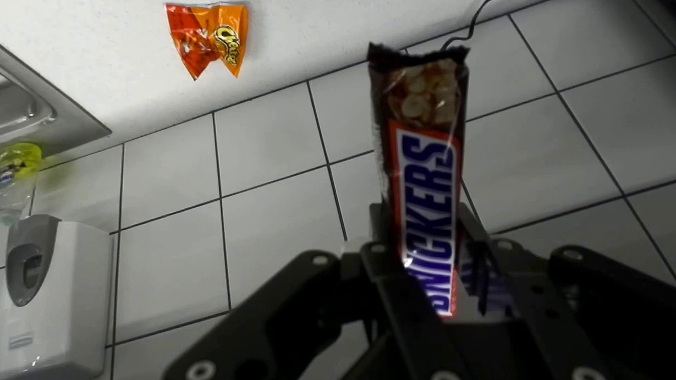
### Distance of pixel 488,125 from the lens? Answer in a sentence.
Pixel 488,125 sits 666mm from the camera.

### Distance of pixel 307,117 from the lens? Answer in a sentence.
Pixel 307,117 sits 759mm from the camera.

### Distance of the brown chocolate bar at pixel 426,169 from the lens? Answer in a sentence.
The brown chocolate bar at pixel 426,169 sits 134mm from the camera.

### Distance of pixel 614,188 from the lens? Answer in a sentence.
Pixel 614,188 sits 573mm from the camera.

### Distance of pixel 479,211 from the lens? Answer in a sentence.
Pixel 479,211 sits 606mm from the camera.

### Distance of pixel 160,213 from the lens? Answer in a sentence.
Pixel 160,213 sits 740mm from the camera.

